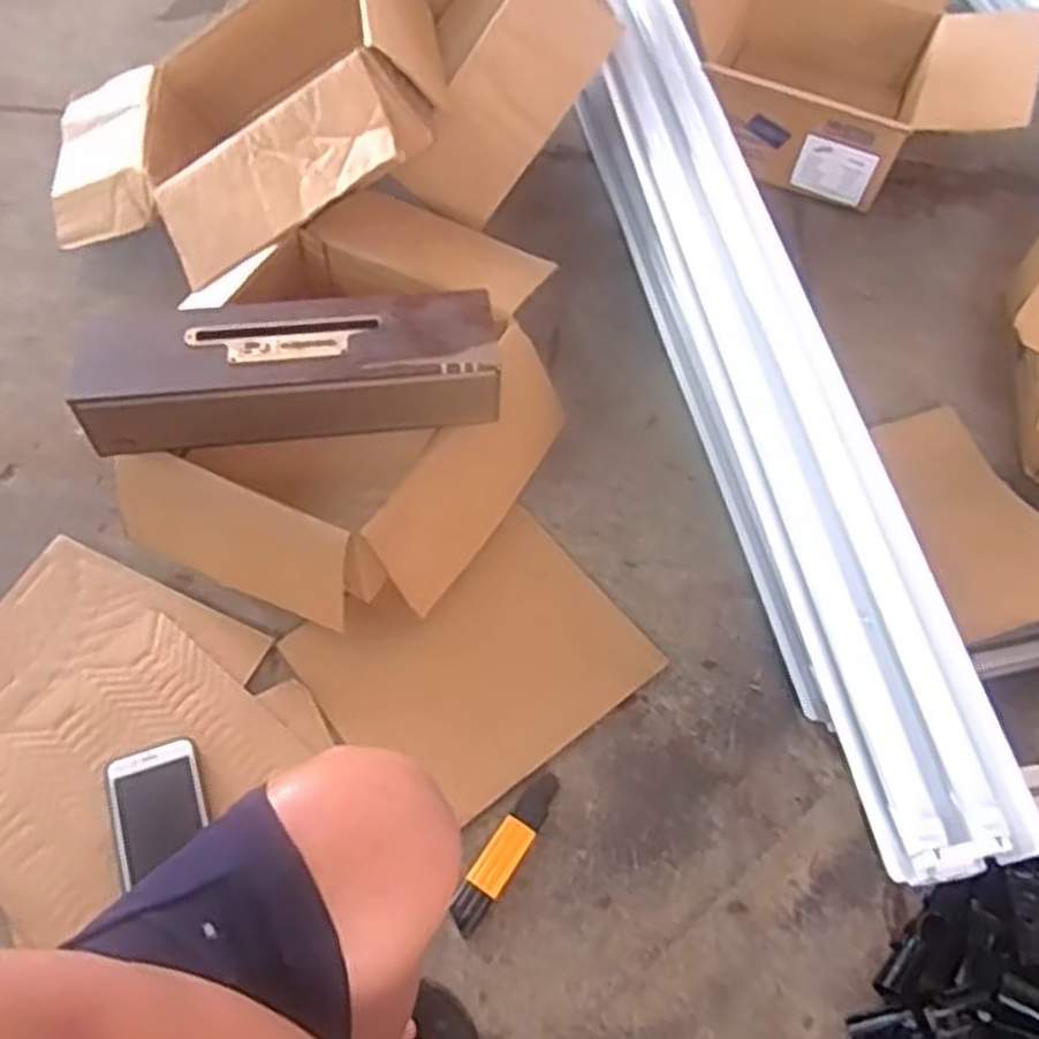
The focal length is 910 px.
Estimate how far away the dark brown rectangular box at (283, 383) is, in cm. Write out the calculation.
Edges: (69, 392), (497, 353)
True size across the view ≈ 39.9 cm
Apparent size = sqrt((497 - 69)^2 + (392 - 353)^2) = 430 px
Distance = focal length * true size / apparent size = 910 * 39.9 / 430 = 84.4 cm
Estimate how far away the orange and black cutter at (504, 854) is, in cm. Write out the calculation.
Edges: (556, 776), (456, 927)
True size across the view ≈ 16.0 cm
Apparent size = sqrt((556 - 456)^2 + (927 - 776)^2) = 181 px
Distance = focal length * true size / apparent size = 910 * 16.0 / 181 = 80.4 cm
